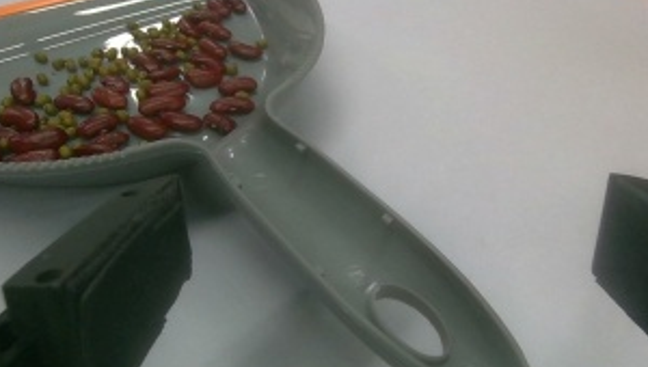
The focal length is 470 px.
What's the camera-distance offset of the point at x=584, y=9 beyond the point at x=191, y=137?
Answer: approx. 4.2 inches
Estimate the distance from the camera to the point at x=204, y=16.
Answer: approx. 8.6 inches
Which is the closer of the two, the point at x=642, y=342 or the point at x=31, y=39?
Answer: the point at x=642, y=342
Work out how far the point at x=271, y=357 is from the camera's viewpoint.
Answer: approx. 5.2 inches
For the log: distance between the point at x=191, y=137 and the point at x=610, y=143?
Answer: approx. 7.1 inches
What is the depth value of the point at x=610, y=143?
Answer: approx. 8.0 inches
